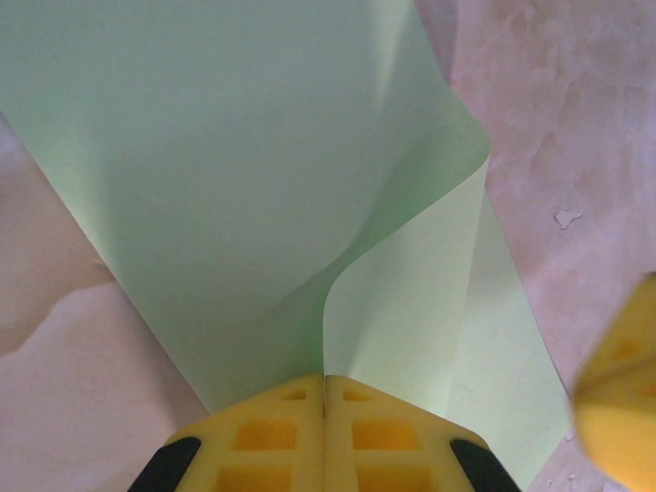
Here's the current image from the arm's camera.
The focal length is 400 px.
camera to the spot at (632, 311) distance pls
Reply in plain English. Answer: 8.3 cm from the camera.
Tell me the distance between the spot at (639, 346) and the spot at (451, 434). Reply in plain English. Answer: Straight line: 4.1 cm.
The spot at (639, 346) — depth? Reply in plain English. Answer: Roughly 7.5 cm.
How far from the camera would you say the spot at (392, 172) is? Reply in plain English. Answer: Approximately 10.5 cm.
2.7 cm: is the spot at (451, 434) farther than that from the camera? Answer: yes
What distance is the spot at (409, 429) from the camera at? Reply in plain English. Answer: 7.0 cm or so.
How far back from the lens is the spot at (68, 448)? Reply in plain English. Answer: Roughly 7.1 cm from the viewpoint.
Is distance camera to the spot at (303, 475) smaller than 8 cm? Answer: yes
